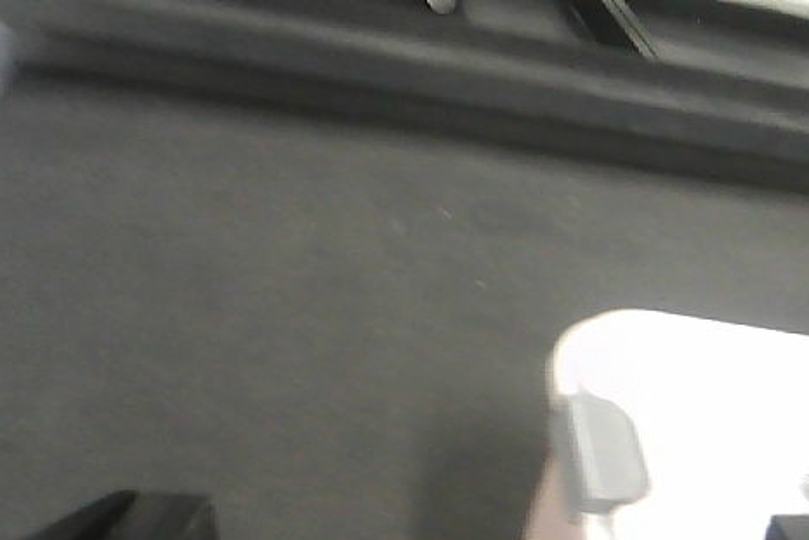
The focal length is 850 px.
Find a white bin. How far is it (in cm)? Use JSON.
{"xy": [716, 426], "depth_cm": 39.7}
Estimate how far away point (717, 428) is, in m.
0.397
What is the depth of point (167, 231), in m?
0.695
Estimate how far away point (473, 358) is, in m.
0.670
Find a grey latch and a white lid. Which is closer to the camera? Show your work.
Grey latch: pixel (596, 447), depth ~ 35.7 cm
White lid: pixel (762, 424), depth ~ 40.4 cm
Compare the depths: 35.7 < 40.4
Closer: grey latch
